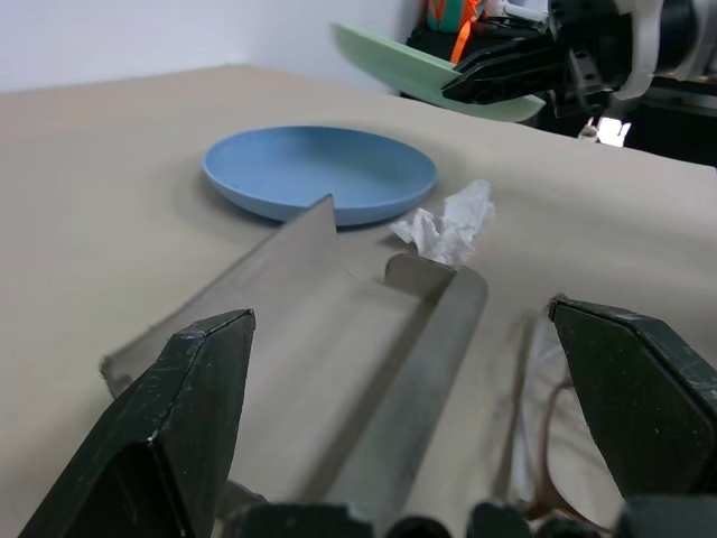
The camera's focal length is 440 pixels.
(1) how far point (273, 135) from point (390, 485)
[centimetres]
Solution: approximately 33.9 cm
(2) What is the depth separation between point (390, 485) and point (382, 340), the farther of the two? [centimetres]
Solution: approximately 8.0 cm
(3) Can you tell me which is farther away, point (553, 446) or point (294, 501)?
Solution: point (553, 446)
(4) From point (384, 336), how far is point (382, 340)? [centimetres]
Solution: approximately 0.3 cm
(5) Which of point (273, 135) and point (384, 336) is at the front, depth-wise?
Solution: point (384, 336)
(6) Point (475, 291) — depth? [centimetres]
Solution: approximately 19.3 cm
